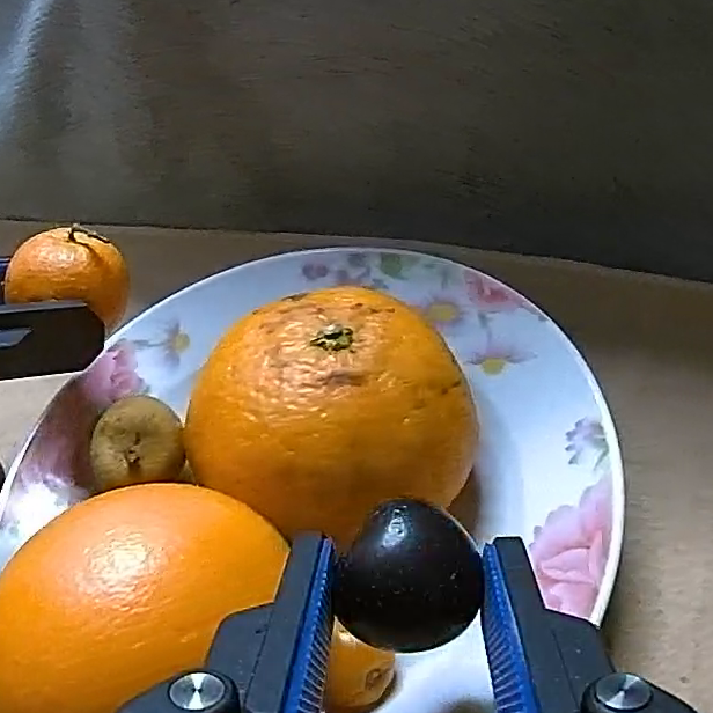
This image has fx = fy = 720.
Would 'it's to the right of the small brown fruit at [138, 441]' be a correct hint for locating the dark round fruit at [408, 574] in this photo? yes
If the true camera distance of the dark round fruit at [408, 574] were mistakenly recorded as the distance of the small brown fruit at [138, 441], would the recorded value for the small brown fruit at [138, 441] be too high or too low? too low
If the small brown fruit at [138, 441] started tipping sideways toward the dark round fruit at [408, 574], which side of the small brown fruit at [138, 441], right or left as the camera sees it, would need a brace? right
